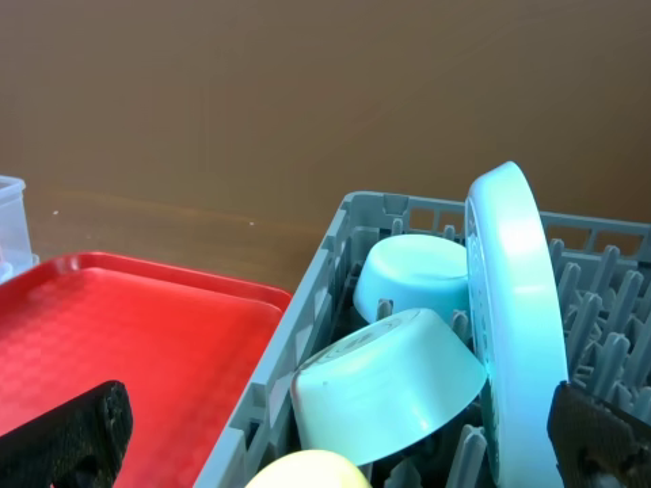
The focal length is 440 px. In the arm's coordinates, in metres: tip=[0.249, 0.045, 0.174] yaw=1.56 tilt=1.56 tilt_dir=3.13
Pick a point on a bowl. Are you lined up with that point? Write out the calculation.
Bowl: pixel (393, 380)
Where the gripper would land if it went straight down: below the picture
Error right in the picture: about 0.030 m
Error up in the picture: about 0.091 m
Picture right, in the arm's axes = (cos(yaw), sin(yaw)) = (cos(1.56), sin(1.56)) = (0.011, 1.000)
Picture up, in the arm's axes = (-sin(yaw), cos(yaw)) = (-1.000, 0.011)
Move = error right * picture right + error up * picture up = 0.030 * (0.011, 1.000) + 0.091 * (-1.000, 0.011) = (-0.091, 0.031) m
Goal = tip + move = (0.249, 0.045) + (-0.091, 0.031) = (0.158, 0.076) m
Distance to move = sqrt((-0.091)^2 + 0.031^2) = 0.096 m
Lined up (within 0.02 m)? 0.096 >= 0.02, so no
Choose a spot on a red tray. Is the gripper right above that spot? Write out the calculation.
Red tray: pixel (105, 317)
Where the gripper would land if it went straight down: below the picture
Error right in the picture: about -0.213 m
Error up in the picture: about 0.276 m
Picture right, in the arm's axes = (cos(yaw), sin(yaw)) = (cos(1.56), sin(1.56)) = (0.011, 1.000)
Picture up, in the arm's axes = (-sin(yaw), cos(yaw)) = (-1.000, 0.011)
Move = error right * picture right + error up * picture up = -0.213 * (0.011, 1.000) + 0.276 * (-1.000, 0.011) = (-0.278, -0.210) m
Goal = tip + move = (0.249, 0.045) + (-0.278, -0.210) = (-0.029, -0.165) m
Distance to move = sqrt((-0.278)^2 + (-0.210)^2) = 0.348 m
Lined up (within 0.02 m)? 0.348 >= 0.02, so no
